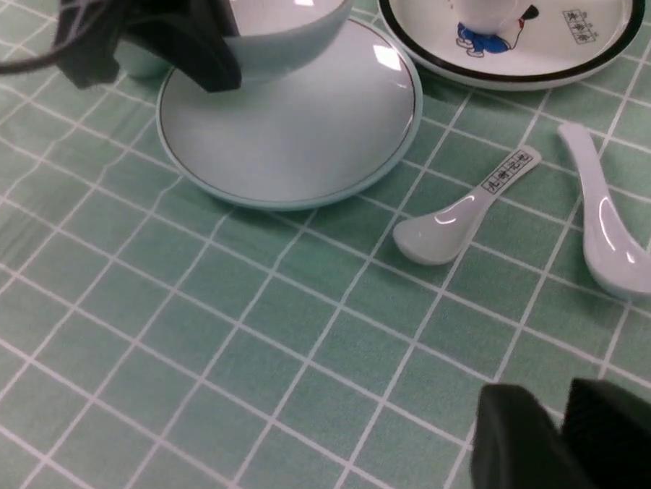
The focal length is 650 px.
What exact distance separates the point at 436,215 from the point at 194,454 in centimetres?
20.1

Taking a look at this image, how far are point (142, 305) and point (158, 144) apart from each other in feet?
0.419

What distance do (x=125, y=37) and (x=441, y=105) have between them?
0.233 m

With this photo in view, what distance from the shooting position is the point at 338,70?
0.481m

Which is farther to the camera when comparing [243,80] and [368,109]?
[368,109]

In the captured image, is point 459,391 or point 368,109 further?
point 368,109

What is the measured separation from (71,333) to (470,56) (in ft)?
1.099

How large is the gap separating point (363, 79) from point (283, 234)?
0.440 ft

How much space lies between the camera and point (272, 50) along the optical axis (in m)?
0.356

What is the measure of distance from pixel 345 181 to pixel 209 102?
125 mm

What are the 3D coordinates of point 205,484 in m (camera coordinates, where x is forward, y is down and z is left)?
(0.340, 0.126, 0.063)

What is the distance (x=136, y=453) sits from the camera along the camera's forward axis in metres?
0.351

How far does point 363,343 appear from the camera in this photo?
38.0 centimetres

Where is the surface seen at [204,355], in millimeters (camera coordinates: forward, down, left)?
(379, 65, 70)

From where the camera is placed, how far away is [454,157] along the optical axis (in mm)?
448

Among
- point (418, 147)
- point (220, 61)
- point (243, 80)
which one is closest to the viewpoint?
point (220, 61)

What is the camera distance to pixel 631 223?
1.363 feet

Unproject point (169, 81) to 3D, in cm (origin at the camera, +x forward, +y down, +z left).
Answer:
(47.0, -11.7, 11.2)

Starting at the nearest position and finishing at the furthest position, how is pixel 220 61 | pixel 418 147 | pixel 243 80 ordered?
pixel 220 61, pixel 243 80, pixel 418 147

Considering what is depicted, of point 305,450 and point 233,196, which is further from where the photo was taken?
point 233,196

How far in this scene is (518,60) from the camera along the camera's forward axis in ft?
1.585

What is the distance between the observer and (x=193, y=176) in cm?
42.7

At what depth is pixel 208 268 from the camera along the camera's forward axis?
409mm
